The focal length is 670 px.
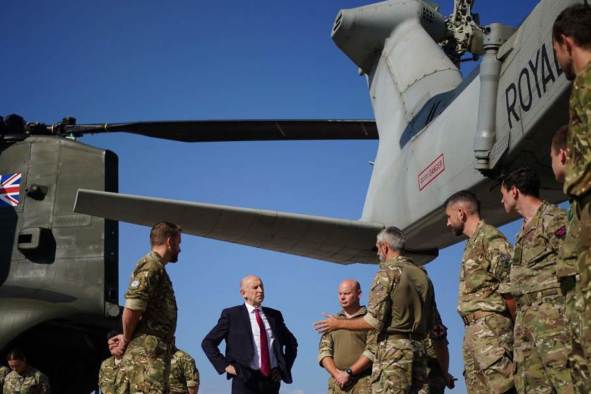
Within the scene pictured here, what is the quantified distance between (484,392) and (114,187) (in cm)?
713

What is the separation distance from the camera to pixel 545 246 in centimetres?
346

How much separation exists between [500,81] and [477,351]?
11.6ft

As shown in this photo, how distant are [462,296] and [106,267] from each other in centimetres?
635

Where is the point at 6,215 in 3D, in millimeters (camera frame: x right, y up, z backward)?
(-4261, -281, -9813)

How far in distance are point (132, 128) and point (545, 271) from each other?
25.5 ft

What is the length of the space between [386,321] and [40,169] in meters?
7.35

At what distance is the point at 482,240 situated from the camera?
163 inches

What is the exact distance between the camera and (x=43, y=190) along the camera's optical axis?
979 cm

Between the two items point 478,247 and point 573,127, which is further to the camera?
point 478,247

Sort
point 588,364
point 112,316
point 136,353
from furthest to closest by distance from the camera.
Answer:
1. point 112,316
2. point 136,353
3. point 588,364

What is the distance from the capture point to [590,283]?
2246 millimetres

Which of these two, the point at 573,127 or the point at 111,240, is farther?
the point at 111,240

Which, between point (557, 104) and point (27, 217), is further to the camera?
point (27, 217)

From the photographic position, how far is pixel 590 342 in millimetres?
2256

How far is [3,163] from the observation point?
10138 mm

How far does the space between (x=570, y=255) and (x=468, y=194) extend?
5.57 feet

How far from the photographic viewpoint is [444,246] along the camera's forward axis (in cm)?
898

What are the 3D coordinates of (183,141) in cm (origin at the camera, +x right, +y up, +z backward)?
(-167, 82, -999)

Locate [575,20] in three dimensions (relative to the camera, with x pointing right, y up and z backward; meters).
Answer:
(1.05, 0.66, -2.58)

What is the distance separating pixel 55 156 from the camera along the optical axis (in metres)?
10.00

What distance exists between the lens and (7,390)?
7.37 m

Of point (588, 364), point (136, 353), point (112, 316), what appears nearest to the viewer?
point (588, 364)
